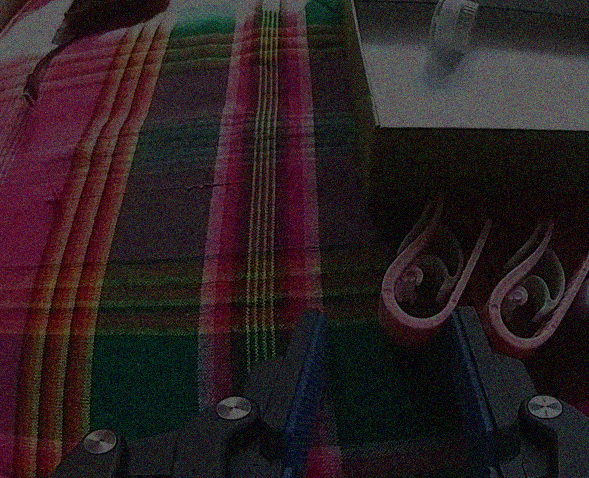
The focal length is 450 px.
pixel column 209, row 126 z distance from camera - 7.2 inches
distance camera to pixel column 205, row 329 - 5.4 inches
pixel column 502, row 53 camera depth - 7.9 inches
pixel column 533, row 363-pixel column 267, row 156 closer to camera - pixel column 533, row 363
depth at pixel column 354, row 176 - 6.4 inches
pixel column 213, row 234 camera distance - 6.1 inches
